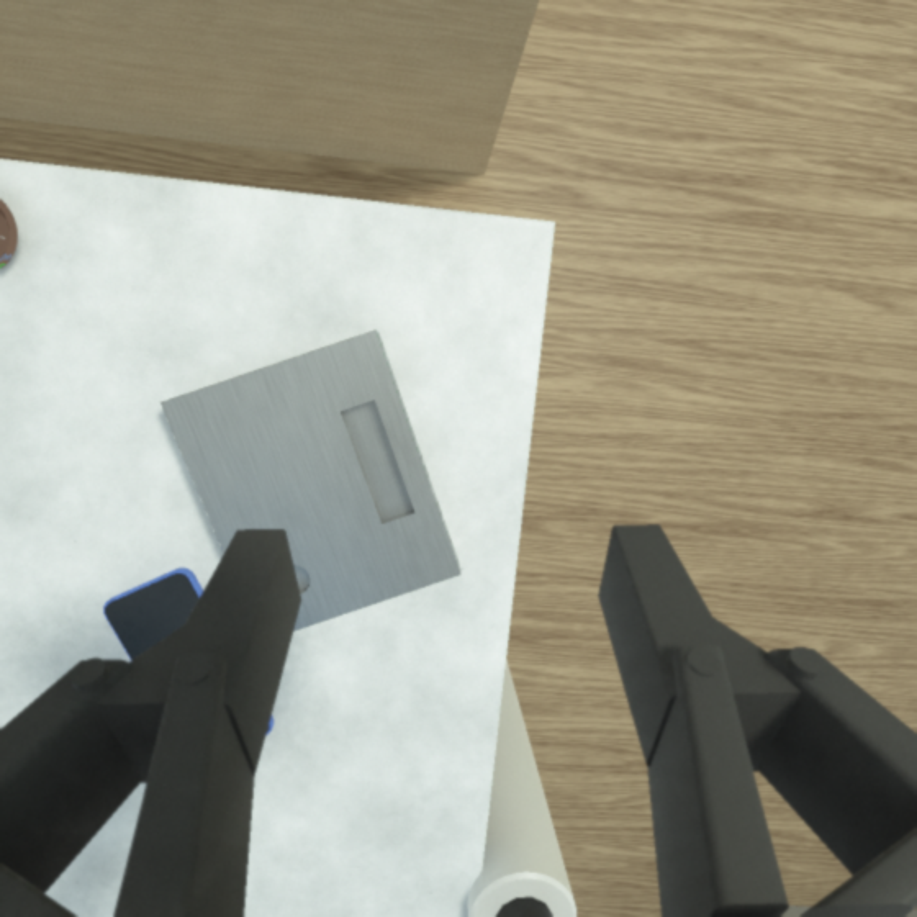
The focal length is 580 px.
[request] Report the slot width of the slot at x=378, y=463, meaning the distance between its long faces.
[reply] 2.5cm.
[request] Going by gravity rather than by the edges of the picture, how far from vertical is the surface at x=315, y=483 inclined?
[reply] 90°.
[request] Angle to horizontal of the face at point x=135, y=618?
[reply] 0°.
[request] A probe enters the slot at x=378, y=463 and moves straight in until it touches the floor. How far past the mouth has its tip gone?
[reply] 1.2cm.
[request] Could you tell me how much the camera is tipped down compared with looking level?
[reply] 80°.
